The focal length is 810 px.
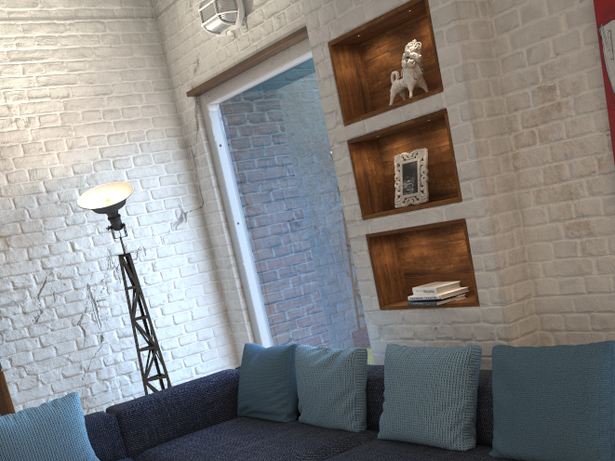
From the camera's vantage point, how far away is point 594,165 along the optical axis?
3028 millimetres

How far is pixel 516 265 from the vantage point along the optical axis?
3.33 metres

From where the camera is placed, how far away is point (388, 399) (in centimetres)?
328

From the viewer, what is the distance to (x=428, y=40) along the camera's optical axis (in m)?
3.64

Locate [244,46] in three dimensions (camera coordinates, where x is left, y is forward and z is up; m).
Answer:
(0.34, 4.85, 1.01)

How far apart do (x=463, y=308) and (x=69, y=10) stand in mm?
3241

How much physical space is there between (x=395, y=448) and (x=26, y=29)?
3.48 meters

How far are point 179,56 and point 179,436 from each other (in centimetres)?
249

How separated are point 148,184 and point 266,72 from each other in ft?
3.96

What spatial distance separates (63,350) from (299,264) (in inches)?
60.5

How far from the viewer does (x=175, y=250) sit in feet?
18.1

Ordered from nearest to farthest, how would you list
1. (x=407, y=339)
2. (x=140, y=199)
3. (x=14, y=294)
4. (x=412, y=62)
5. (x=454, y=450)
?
(x=454, y=450) < (x=412, y=62) < (x=407, y=339) < (x=14, y=294) < (x=140, y=199)

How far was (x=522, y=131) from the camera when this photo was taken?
329 cm

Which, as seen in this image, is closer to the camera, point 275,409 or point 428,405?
point 428,405

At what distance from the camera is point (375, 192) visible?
3.98m

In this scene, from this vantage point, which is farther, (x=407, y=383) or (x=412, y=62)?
(x=412, y=62)

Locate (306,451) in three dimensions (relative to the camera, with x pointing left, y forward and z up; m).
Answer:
(0.01, 3.42, -0.95)

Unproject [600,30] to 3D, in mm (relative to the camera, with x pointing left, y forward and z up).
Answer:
(-1011, 2900, 681)

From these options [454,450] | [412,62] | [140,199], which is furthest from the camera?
[140,199]

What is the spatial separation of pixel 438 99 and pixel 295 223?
1.71m

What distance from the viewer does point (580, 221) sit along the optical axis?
3109mm

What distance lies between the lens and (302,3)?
13.3 feet

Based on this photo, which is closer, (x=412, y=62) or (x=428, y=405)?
(x=428, y=405)
